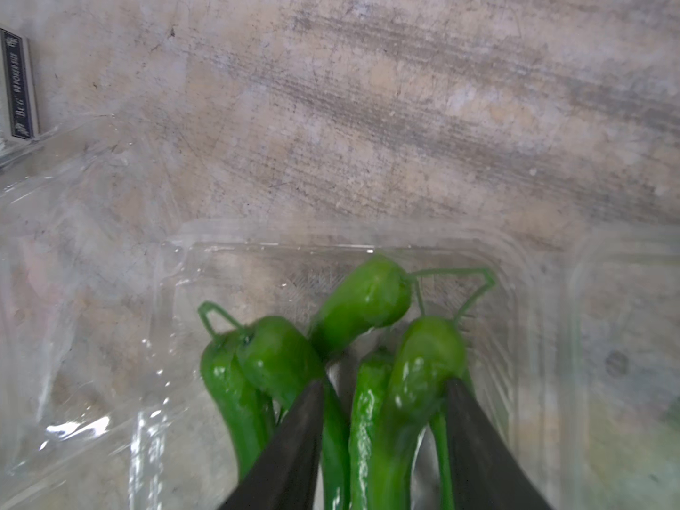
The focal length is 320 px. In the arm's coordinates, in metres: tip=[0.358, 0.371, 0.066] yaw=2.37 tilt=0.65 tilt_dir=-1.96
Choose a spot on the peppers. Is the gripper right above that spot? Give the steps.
Peppers: pixel (406, 382)
Spot straight below the gripper: (386, 400)
Gap right in the image ≈ 0.007 m
Gap up in the image ≈ 0.007 m
Image right, in the arm's axes = (cos(yaw), sin(yaw)) = (cos(2.37), sin(2.37)) = (-0.717, 0.697)
Image up, in the arm's axes = (-sin(yaw), cos(yaw)) = (-0.697, -0.717)
Move = gap right × image right + gap up × image up = 0.007 × (-0.717, 0.697) + 0.007 × (-0.697, -0.717) = (-0.010, 0.000) m
Target = tip + move = (0.358, 0.371) + (-0.010, 0.000) = (0.348, 0.371) m
Length of the move = √((-0.010)² + 0.000²) = 0.010 m
Lined up (within 0.02 m)? 0.010 < 0.02, so yes
